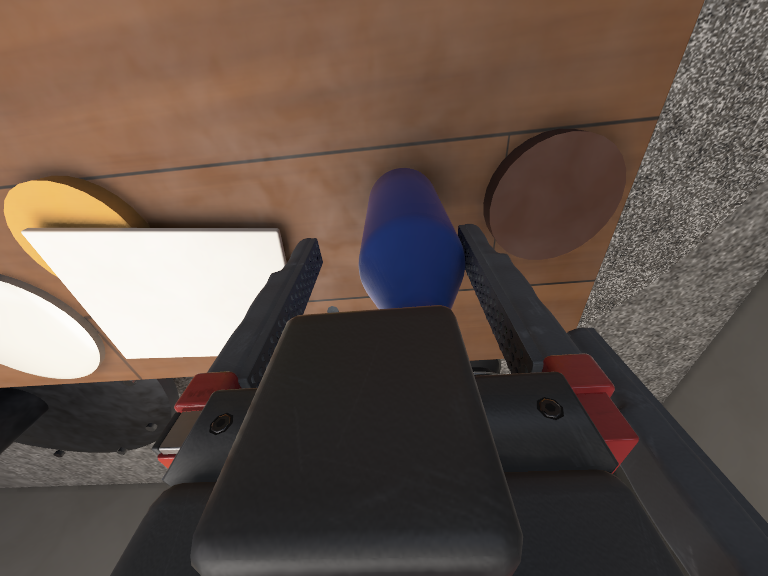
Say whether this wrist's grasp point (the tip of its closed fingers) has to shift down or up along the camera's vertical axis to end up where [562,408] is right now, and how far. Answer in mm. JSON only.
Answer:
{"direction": "down", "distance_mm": 49}

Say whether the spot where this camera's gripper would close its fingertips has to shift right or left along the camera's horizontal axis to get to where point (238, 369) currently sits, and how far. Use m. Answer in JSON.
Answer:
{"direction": "left", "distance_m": 0.046}

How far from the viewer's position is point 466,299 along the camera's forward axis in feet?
0.972

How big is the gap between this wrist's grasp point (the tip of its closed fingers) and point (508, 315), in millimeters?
90

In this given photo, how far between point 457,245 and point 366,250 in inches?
1.71

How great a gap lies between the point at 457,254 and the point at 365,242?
45mm

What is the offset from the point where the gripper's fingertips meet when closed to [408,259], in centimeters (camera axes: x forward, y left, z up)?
(-4.9, -0.8, -1.4)

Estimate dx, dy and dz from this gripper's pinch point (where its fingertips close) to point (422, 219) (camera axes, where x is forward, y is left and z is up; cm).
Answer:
(-3.6, -1.6, 0.6)

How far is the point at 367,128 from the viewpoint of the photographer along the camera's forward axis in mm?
208

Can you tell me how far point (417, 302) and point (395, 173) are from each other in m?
0.135

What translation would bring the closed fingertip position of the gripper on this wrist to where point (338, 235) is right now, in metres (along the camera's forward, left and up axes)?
(0.090, 0.044, 0.022)

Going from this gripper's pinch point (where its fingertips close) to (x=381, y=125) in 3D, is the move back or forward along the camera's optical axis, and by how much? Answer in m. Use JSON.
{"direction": "forward", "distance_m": 0.040}

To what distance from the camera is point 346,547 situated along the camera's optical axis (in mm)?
25

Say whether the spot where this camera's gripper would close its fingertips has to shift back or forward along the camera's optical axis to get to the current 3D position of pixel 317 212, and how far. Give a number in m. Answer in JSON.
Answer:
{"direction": "forward", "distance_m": 0.078}

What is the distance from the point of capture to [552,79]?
19.0 cm

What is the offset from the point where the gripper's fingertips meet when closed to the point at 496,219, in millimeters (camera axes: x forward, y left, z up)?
(61, -89, 30)

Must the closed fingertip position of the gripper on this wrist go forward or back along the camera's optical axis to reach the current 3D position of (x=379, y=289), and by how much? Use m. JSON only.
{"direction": "back", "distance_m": 0.045}

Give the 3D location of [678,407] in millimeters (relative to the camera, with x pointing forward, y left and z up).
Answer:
(1631, -1705, -692)

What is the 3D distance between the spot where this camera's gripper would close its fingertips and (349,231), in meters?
0.097

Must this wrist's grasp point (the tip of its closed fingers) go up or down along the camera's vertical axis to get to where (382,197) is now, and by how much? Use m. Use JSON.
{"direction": "up", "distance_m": 0.030}
